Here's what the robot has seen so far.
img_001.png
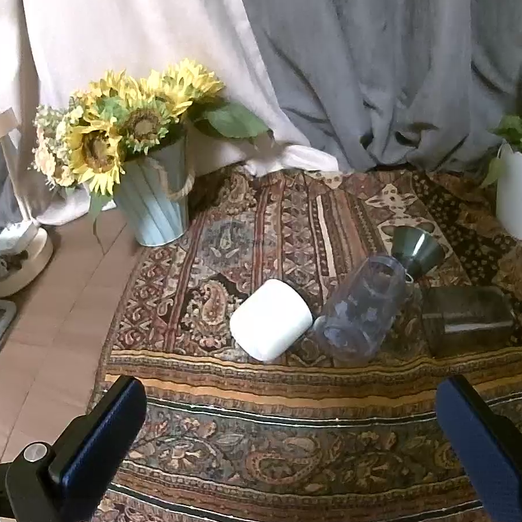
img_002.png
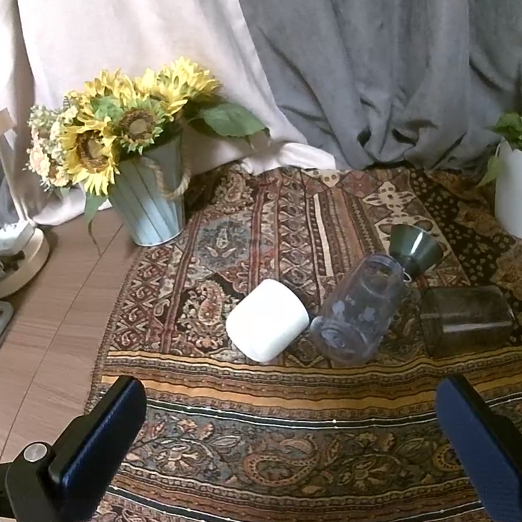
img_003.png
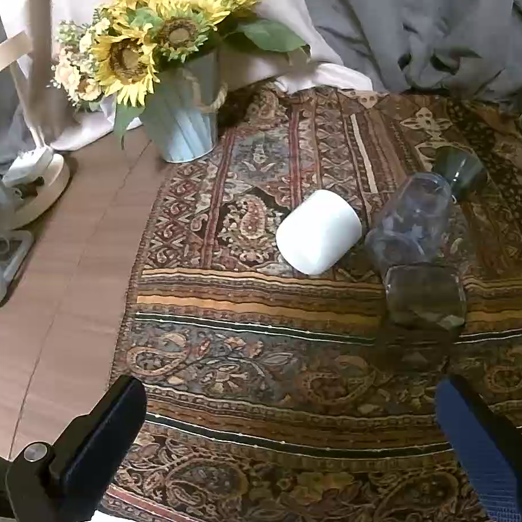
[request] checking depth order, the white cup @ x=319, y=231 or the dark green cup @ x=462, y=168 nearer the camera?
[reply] The nearer one is the white cup.
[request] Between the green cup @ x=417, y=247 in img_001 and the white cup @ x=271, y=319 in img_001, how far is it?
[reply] I get 205 mm.
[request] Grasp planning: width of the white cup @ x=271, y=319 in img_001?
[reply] About 79 mm across.
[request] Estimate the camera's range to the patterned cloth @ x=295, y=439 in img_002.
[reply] Depth: 300 mm.
